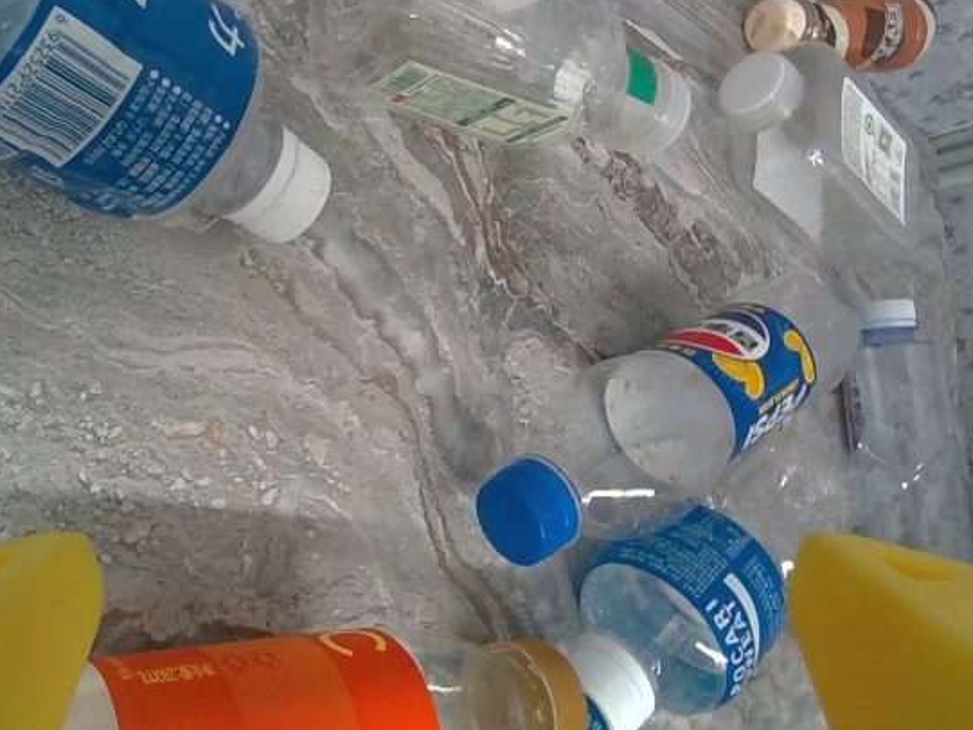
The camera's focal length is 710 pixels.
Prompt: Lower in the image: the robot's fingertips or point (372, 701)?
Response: point (372, 701)

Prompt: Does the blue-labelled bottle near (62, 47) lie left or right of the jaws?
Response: left

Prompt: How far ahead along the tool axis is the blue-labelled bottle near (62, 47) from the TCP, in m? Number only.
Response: 0.070

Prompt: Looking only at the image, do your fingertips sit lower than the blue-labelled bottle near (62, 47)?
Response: yes

